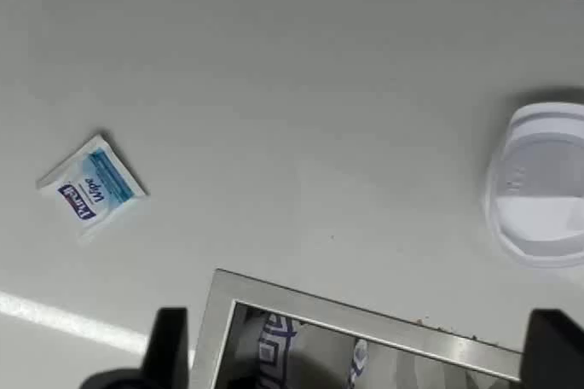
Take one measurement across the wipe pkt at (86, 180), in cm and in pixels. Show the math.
Actual size ≈ 4.7 cm
Edge pixels: (67, 157), (113, 213)
Apparent size = √((113 - 67)² + (213 - 157)²) = 72 px
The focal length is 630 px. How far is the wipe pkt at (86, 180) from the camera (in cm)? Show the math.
Depth = focal length · actual size / apparent size = 630 · 4.7 / 72 = 41.1 cm
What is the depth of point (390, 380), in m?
0.569
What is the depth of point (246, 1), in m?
0.377
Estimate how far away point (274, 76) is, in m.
0.381
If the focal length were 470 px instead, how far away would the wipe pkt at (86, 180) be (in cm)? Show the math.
Depth = focal length · actual size / apparent size = 470 · 4.7 / 72 = 30.7 cm
